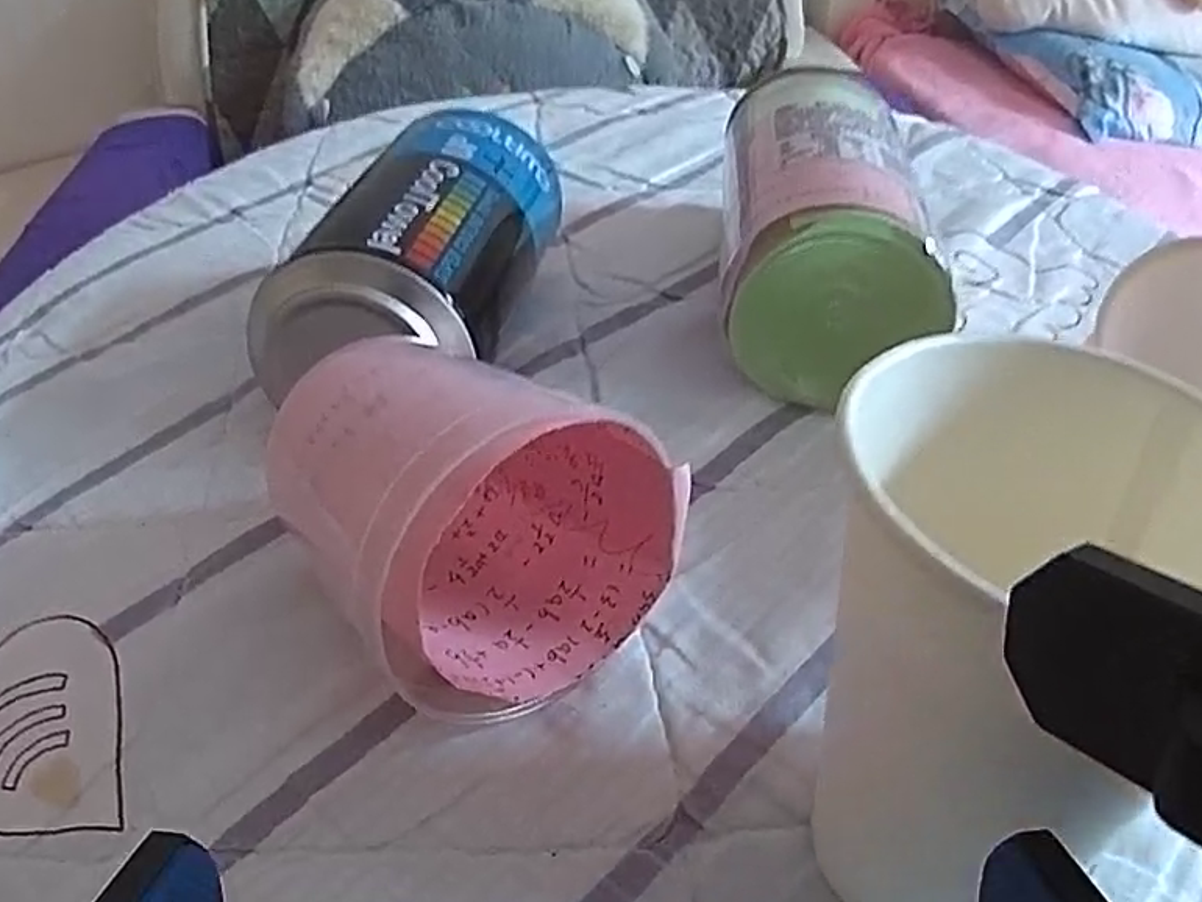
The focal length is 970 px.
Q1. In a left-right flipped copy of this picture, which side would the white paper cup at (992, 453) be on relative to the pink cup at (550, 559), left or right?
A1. left

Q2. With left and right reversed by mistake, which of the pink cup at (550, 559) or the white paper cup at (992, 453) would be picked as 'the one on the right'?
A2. the pink cup

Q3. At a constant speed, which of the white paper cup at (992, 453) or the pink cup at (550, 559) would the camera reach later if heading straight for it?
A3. the pink cup

